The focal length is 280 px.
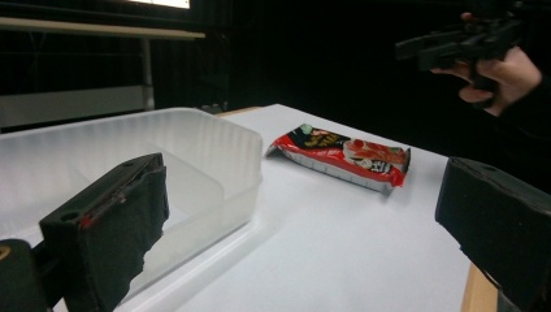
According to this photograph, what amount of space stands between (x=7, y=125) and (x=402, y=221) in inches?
70.36

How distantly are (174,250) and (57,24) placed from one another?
1.07 metres

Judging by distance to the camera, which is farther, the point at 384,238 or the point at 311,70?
the point at 311,70

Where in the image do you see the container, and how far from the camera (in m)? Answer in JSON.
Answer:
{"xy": [194, 177], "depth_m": 0.274}

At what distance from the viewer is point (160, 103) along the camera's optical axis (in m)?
2.36

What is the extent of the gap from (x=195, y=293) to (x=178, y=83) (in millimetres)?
2423

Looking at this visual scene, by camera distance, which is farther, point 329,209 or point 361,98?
point 361,98

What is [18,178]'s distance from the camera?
0.772ft

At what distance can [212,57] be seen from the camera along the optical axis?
2.19m

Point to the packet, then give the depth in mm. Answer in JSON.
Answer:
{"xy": [341, 156], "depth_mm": 423}

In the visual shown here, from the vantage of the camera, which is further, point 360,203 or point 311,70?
point 311,70

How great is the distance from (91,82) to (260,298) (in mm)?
1925

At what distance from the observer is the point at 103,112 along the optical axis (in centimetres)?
166.2

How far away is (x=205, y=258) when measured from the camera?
25.4cm

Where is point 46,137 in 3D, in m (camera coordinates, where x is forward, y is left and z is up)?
(0.243, 0.199, 0.017)

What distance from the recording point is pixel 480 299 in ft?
0.81

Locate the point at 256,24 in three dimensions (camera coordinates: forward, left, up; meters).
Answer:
(1.516, 0.103, 0.713)

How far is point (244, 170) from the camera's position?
0.31 m

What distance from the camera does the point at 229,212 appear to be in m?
0.26
